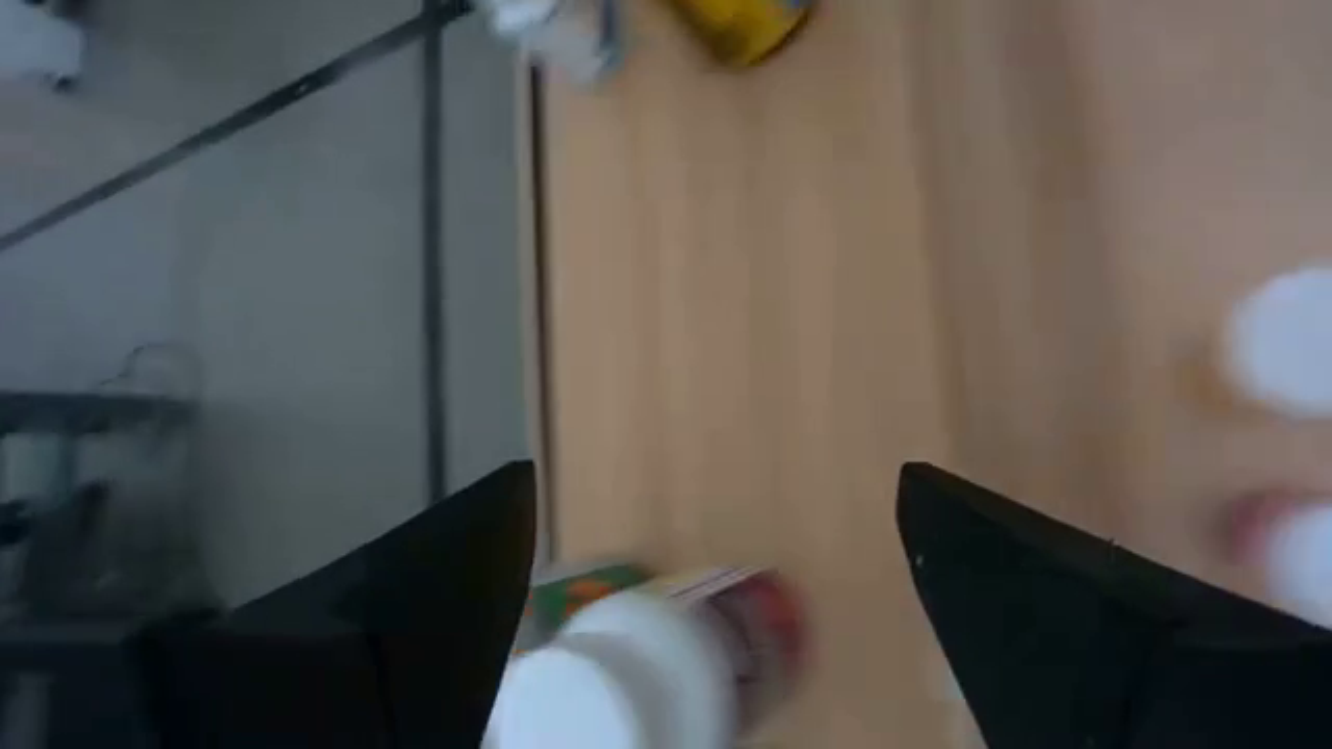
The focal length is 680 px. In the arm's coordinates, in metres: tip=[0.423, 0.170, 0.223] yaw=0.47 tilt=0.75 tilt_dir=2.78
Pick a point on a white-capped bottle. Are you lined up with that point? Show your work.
White-capped bottle: pixel (623, 666)
Going straight down, the gripper lands at: (942, 500)
Gap right in the picture ≈ -0.063 m
Gap up in the picture ≈ -0.045 m
Picture right, in the arm's axes = (cos(yaw), sin(yaw)) = (cos(0.47), sin(0.47)) = (0.892, 0.453)
Picture up, in the arm's axes = (-sin(yaw), cos(yaw)) = (-0.453, 0.892)
Move = gap right × picture right + gap up × picture up = -0.063 × (0.892, 0.453) + (-0.045) × (-0.453, 0.892) = (-0.036, -0.069) m
New position = tip + move = (0.423, 0.170) + (-0.036, -0.069) = (0.387, 0.101) m
Length of the move = √((-0.036)² + (-0.069)²) = 0.078 m
Lined up (within 0.02 m)? 0.078 ≥ 0.02, so no
